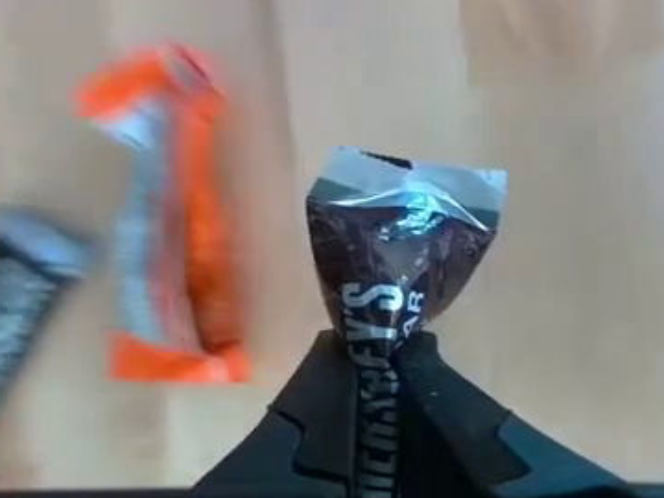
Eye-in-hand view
Please report the distance between the lens and the dark brown candy bar located at (391, 290). Use centimeters. No need to be exact. Reply in plain English. -> Estimated at 9 cm.
If you stretched a string from the point at (11, 438) straight to the point at (367, 299), how long would it be? Use centimeters. No need to be exact. Reply in plain English. -> approx 14 cm
depth check: the point at (367, 299) beyond the point at (144, 74)? True or false? -> false
Estimate depth: the orange-red wrapper located at (170, 231). Use centimeters. No need to be exact. Reply in plain English. -> Maybe 14 cm.
How much is the distance from the dark brown candy bar located at (391, 290) to the orange-red wrapper located at (170, 231)? Use centimeters. No need to be exact. Reply in plain English. -> I get 7 cm.
